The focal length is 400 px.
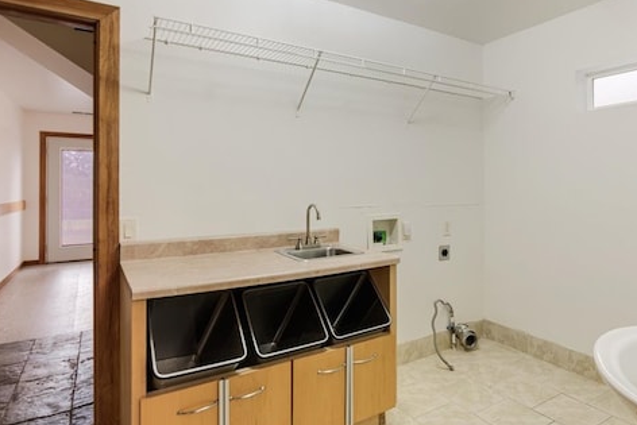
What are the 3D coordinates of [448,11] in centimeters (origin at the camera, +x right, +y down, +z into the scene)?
(91, -140, 259)

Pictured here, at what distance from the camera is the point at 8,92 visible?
5.53m

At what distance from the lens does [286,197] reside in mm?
2481

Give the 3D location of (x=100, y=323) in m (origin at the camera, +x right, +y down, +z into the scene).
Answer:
(-1.01, 0.51, 2.04)

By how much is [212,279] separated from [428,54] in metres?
2.34

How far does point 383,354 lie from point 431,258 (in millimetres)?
1161

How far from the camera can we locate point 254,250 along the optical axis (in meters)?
2.35

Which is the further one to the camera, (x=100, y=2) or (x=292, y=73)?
(x=292, y=73)

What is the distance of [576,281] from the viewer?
2.64 meters

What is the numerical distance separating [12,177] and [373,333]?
6208 millimetres

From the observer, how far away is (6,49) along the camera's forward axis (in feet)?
12.6

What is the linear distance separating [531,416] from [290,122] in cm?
219

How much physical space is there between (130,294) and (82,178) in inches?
270

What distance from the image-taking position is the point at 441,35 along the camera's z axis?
2.99 meters

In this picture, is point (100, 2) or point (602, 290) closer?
point (100, 2)

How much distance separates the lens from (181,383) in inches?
64.1

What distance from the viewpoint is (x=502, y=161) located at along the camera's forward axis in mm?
3117

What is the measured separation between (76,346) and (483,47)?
4.20m

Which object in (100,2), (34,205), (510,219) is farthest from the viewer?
(34,205)

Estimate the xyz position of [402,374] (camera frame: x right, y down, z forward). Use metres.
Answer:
(0.59, 1.10, 2.76)

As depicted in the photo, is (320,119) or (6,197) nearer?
(320,119)

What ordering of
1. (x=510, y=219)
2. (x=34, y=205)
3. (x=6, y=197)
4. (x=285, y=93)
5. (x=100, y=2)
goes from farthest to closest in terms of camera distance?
(x=34, y=205)
(x=6, y=197)
(x=510, y=219)
(x=285, y=93)
(x=100, y=2)

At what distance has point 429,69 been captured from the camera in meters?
2.95
